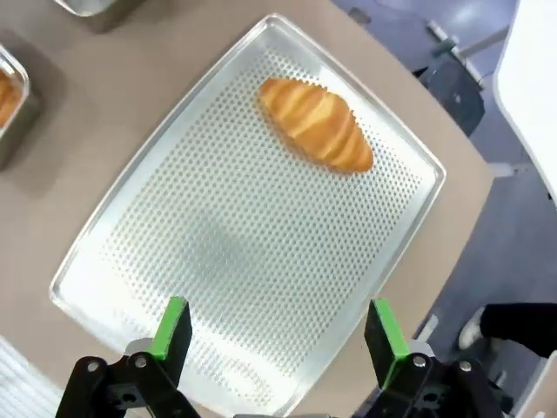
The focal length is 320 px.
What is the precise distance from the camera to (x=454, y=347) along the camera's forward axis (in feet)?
4.856

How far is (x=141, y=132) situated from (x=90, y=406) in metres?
0.286

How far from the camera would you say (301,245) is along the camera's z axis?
1.121 feet

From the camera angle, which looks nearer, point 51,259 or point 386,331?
point 386,331

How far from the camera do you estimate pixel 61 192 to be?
28.2 cm

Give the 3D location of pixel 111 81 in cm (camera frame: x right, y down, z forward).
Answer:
(-18.5, -14.7, 29.2)

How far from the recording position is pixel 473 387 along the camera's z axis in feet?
0.239

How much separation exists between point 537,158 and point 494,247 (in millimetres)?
1332

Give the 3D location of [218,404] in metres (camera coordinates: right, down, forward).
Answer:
(-0.071, 0.220, 0.318)

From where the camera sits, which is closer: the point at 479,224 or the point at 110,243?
the point at 110,243

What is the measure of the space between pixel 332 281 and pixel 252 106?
8.42 inches

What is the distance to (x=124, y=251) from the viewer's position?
0.298 meters

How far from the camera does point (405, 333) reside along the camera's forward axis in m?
0.381

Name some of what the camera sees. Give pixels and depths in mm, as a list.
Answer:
- croissant (315, 124): 298 mm
- perforated metal tray (175, 261): 311 mm

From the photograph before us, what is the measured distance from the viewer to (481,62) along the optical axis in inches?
58.64

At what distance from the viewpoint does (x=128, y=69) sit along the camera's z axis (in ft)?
0.973

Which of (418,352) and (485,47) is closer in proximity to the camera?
(418,352)

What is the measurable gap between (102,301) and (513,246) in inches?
82.52
